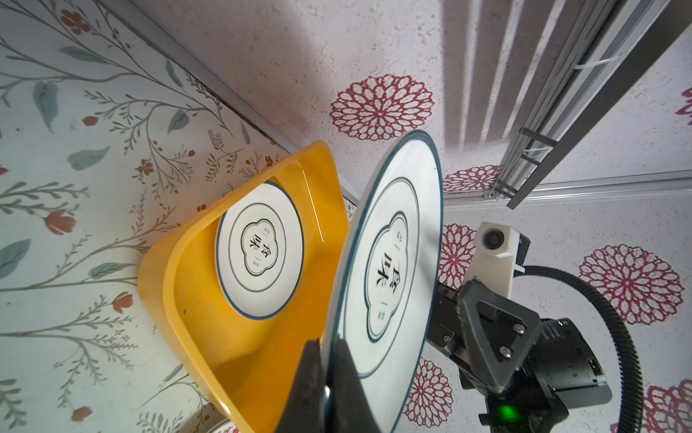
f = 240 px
When the matching plate at (260, 249) and the spot at (424, 390) are compared by distance to the camera, the closer is the matching plate at (260, 249).
Looking at the spot at (159, 149) and the spot at (360, 37), the camera sits closer to the spot at (159, 149).
The camera sees the spot at (63, 83) at a depth of 18.3 centimeters.
From the matching plate at (260, 249) to the spot at (184, 418) it is 18.4 centimeters.
The estimated distance from the spot at (424, 390) to the spot at (360, 37) is 84.2 centimeters.
